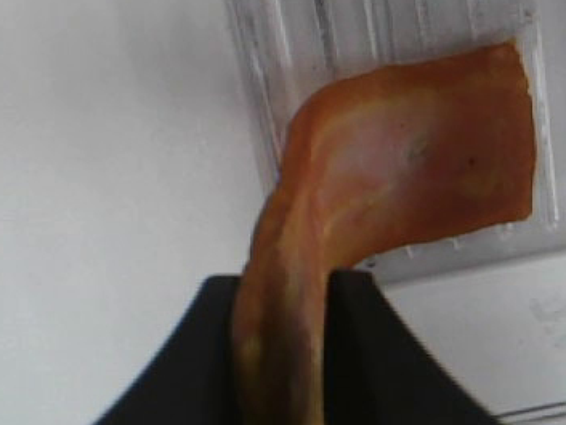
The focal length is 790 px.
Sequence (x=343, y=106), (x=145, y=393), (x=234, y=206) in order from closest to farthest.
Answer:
(x=145, y=393) < (x=343, y=106) < (x=234, y=206)

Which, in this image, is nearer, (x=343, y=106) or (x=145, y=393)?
(x=145, y=393)

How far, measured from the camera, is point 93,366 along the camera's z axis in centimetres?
20.4

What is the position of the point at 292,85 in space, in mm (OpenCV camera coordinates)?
(2, -28, 175)

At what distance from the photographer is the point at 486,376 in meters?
0.210

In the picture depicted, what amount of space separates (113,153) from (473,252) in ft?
0.292

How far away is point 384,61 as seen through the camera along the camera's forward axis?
6.85 inches

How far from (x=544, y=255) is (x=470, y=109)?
46mm

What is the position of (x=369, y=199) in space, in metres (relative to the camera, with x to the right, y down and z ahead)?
(0.019, -0.003, 0.177)

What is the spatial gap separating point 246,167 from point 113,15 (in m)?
0.046

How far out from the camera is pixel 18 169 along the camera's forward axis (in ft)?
0.595

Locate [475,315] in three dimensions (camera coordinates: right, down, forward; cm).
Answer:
(4.8, 2.5, 20.2)

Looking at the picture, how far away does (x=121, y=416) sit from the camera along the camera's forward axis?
82mm

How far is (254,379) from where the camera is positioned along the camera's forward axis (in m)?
0.101

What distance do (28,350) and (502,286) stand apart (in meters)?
0.118

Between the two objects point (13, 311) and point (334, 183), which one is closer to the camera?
point (334, 183)

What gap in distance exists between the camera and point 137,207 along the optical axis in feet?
0.612

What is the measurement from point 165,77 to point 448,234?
0.242ft

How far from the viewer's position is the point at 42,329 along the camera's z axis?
199mm

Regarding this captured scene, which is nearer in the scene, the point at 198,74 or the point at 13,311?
the point at 198,74

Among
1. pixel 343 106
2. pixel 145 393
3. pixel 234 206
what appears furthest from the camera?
pixel 234 206

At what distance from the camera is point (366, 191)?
0.176 meters
